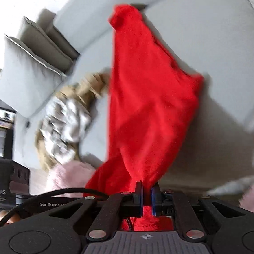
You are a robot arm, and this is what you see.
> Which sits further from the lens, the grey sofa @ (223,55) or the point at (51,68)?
I think the point at (51,68).
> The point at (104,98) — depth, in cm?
Its depth is about 47.2 cm.
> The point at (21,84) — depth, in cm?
Its depth is about 84.9 cm.
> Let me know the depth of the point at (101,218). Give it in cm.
I'd say 6.5 cm.
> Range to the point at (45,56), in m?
Close to 0.789 m.
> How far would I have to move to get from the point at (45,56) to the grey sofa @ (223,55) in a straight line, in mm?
approx 860 mm
